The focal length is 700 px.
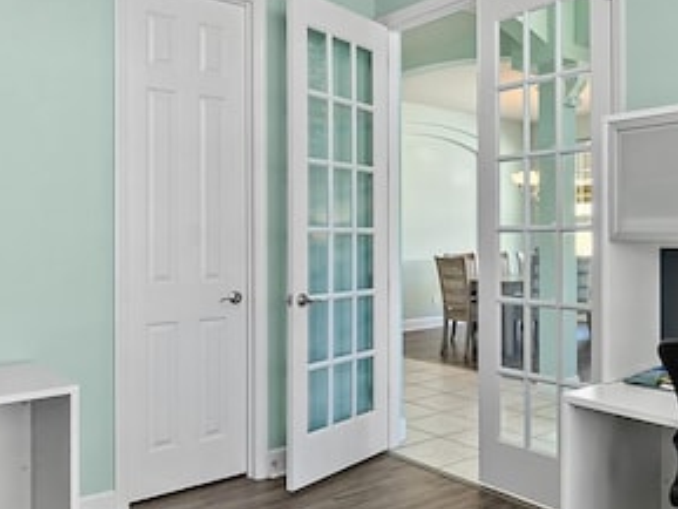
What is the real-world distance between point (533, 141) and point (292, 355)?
1514 millimetres

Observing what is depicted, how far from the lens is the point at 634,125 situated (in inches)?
89.4

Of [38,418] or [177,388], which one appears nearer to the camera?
[38,418]

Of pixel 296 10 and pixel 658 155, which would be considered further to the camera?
pixel 296 10

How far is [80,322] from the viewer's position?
10.6ft

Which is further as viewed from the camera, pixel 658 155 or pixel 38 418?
pixel 38 418

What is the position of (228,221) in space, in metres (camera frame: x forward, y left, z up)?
(3.63, 0.52, 0.16)

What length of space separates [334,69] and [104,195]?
129 cm

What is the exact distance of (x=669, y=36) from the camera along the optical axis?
2474mm

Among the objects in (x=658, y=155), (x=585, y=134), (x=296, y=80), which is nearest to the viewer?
(x=658, y=155)

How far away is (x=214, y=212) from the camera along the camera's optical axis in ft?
11.8

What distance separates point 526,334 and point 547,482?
26.2 inches

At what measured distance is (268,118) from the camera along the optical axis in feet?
12.2

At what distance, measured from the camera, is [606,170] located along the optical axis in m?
2.46

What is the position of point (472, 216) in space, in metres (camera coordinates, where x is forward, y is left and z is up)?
(9.75, -1.94, 0.54)

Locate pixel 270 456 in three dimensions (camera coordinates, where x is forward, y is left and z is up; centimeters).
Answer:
(368, 32, -103)

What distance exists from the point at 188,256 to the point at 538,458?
1.91m

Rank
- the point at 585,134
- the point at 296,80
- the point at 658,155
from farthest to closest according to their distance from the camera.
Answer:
the point at 296,80 > the point at 585,134 > the point at 658,155

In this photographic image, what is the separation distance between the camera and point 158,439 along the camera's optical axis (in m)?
3.47

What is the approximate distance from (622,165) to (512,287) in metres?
1.06

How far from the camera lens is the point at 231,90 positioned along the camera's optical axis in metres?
3.64

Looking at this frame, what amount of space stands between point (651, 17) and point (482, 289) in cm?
145

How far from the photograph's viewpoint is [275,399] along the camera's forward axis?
12.3 ft
